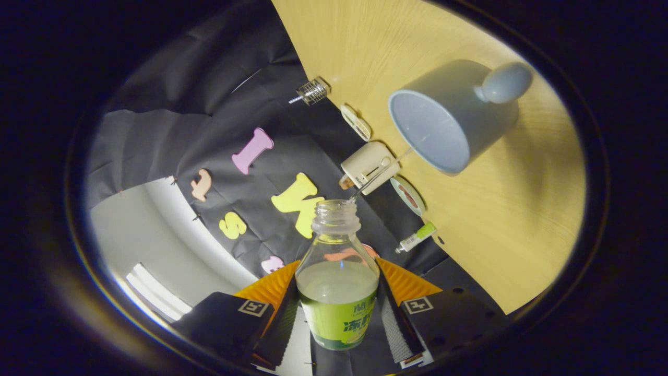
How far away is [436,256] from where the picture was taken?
0.900 m

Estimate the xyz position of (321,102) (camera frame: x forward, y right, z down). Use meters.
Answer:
(0.696, -0.084, -0.490)

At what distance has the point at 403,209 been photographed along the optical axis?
83.1 cm

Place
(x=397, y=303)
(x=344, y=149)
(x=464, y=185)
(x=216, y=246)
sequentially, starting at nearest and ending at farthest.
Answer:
(x=397, y=303) → (x=464, y=185) → (x=344, y=149) → (x=216, y=246)

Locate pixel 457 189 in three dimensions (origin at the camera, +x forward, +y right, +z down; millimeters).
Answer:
(329, 284, -6)

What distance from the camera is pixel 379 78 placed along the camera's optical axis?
0.841 feet

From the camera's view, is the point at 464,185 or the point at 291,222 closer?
the point at 464,185

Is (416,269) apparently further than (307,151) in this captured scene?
Yes

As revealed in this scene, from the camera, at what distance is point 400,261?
3.102 ft

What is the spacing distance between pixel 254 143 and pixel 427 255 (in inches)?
50.81

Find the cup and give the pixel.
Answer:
(454, 117)

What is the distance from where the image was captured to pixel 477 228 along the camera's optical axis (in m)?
0.317

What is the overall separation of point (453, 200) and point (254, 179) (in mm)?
927

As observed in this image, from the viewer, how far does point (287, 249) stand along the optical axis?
3.307ft

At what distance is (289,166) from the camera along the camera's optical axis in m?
0.819

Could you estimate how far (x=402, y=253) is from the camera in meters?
0.925

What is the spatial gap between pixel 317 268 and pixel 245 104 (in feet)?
3.280

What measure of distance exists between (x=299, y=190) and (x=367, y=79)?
2.269 ft
